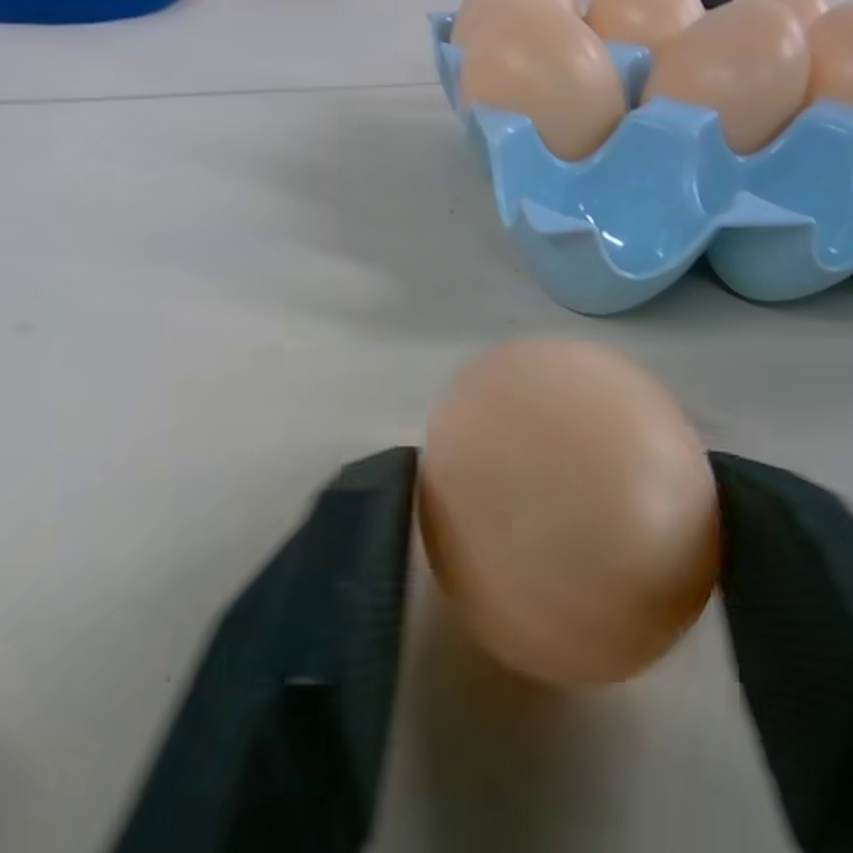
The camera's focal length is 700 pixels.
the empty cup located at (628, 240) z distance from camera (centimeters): 15
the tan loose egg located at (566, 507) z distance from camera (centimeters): 8
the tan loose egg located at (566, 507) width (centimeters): 4
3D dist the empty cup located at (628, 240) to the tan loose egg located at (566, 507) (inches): 3
